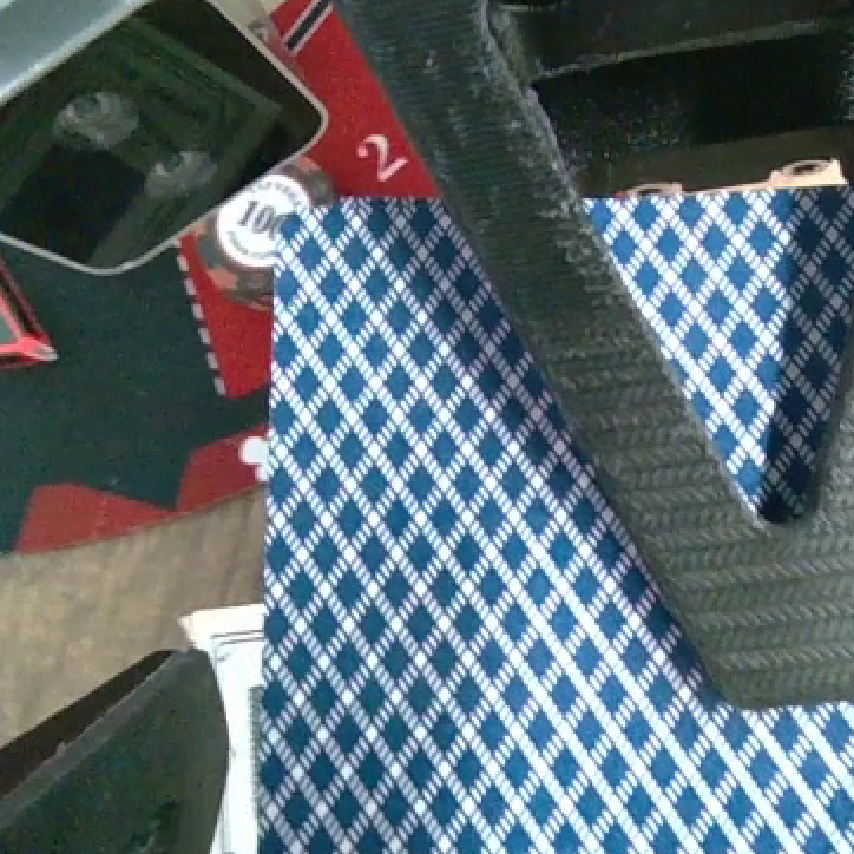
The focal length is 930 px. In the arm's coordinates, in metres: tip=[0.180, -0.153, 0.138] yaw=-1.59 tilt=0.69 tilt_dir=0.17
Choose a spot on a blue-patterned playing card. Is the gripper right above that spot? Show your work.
Blue-patterned playing card: at (501, 744)
Spot straight below the gripper: (572, 705)
Error right in the image ≈ -0.004 m
Error up in the image ≈ -0.002 m
Image right, in the arm's axes = (cos(yaw), sin(yaw)) = (cos(-1.59), sin(-1.59)) = (-0.019, -1.000)
Image up, in the arm's axes = (-sin(yaw), cos(yaw)) = (1.000, -0.019)
Move = error right · image right + error up · image up = -0.004 · (-0.019, -1.000) + (-0.002) · (1.000, -0.019) = (-0.002, 0.004) m
Goal = tip + move = (0.180, -0.153) + (-0.002, 0.004) = (0.178, -0.149) m
Distance to move = √((-0.002)² + 0.004²) = 0.004 m
Lined up (within 0.02 m)? 0.004 < 0.02, so yes
